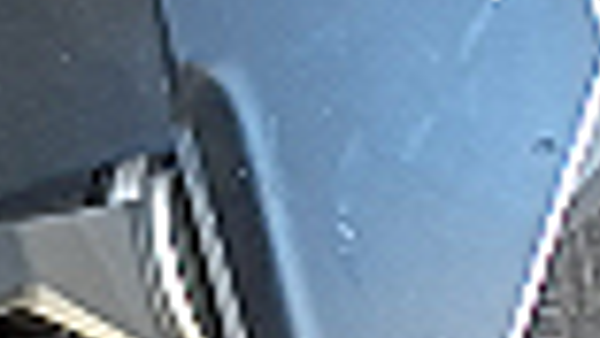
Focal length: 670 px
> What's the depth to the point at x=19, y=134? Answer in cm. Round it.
Depth: 45 cm.
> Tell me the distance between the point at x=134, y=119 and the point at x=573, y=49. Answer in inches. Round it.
Close to 10 in.
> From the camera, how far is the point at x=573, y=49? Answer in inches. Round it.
Roughly 16 in from the viewpoint.
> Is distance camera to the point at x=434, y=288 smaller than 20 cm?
No.
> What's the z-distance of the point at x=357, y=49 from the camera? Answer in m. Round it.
Around 0.41 m.
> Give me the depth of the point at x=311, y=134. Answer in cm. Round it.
That's 41 cm.
